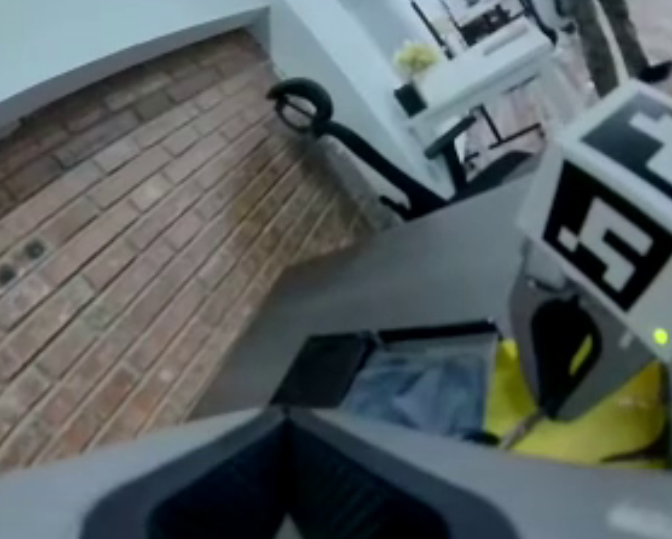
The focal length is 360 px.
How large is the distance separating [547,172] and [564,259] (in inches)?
1.69

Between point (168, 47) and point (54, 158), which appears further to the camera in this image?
point (168, 47)

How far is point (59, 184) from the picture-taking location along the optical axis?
0.587 meters

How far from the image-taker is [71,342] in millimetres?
559

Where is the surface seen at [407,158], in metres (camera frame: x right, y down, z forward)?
(0.285, -0.427, 1.383)

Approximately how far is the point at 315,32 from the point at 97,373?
1289 millimetres

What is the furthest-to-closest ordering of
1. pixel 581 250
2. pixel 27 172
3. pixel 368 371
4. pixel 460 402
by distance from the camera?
pixel 27 172 → pixel 368 371 → pixel 460 402 → pixel 581 250

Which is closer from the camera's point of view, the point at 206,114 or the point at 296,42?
the point at 206,114

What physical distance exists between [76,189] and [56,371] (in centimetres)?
36.7

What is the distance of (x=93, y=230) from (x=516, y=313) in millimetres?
727

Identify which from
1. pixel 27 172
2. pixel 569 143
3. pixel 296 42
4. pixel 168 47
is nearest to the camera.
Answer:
pixel 569 143

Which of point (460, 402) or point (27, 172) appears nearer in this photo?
point (460, 402)

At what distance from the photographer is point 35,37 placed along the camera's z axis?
485 millimetres

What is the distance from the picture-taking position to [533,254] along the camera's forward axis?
6.88 inches

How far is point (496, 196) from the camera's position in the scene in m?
0.663

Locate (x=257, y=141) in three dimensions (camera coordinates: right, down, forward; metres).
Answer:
(-0.233, -0.393, 1.047)

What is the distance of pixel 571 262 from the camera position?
0.153 m

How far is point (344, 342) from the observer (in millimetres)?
453

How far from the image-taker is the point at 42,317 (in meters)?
0.526

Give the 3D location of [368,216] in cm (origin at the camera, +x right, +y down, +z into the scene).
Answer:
(12.6, -19.9, 137.0)

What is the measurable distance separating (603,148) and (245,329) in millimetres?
820

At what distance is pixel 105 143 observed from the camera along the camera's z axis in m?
0.679

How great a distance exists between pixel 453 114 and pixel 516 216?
3.303 ft
